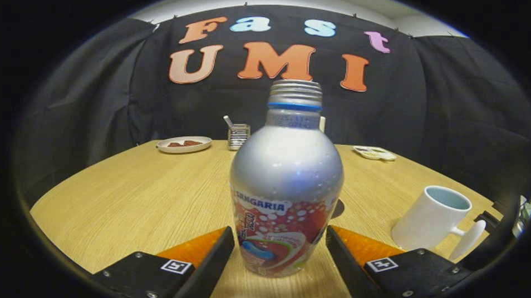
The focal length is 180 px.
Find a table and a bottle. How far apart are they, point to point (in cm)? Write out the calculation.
Table: pixel (136, 199), depth ≈ 26.7 cm
Bottle: pixel (285, 182), depth ≈ 9.2 cm
Offset across the image ≈ 27.2 cm
Depth offset = 26.7 - 9.2 = 17.5 cm
Distance = √(offset across the image² + depth offset²) = √(27.2² + 17.5²) = 32.3 cm
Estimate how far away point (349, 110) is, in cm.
80.4
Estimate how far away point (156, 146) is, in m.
0.595
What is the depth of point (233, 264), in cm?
17.0
